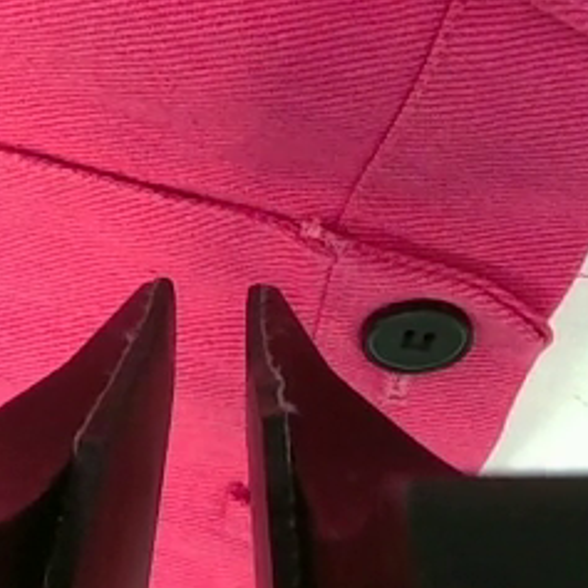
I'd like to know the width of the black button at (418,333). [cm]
2.1 cm

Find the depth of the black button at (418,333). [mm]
Roughly 181 mm from the viewpoint.

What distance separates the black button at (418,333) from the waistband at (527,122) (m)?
It comes to 0.047 m.

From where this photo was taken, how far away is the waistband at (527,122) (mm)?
Somewhere near 157 mm.

